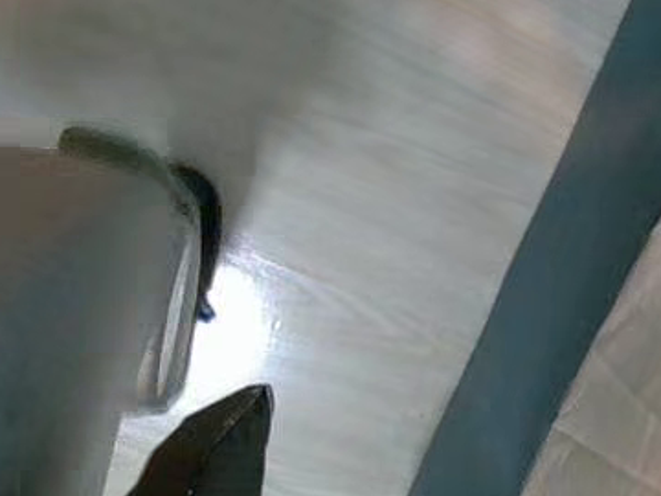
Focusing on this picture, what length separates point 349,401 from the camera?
71.2 cm

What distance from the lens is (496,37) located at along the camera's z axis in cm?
66.0

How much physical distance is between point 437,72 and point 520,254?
18.1cm

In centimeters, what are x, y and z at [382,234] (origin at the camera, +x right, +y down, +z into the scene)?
(4.9, -1.2, 68.6)

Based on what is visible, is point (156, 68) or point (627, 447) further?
point (156, 68)

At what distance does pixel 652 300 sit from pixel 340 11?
1.179 feet

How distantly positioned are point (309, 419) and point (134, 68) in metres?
0.341

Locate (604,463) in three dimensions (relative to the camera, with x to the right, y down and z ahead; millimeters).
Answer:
(158, 124, 406)

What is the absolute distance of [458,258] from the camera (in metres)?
0.698

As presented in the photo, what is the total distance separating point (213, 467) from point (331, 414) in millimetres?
639

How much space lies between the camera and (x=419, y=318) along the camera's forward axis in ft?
2.318

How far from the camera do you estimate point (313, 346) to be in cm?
70.2

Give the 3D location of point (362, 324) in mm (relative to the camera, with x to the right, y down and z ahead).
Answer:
(31, 72, 703)

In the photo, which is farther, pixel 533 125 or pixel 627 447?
pixel 533 125

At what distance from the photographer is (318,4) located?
638mm

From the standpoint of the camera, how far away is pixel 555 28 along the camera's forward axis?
0.664 meters

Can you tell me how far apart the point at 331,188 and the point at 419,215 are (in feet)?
0.277

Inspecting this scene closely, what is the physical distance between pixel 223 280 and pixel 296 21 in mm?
228

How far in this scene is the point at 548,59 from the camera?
26.37 inches

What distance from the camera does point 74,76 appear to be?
634 mm

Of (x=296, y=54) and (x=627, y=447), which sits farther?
(x=296, y=54)
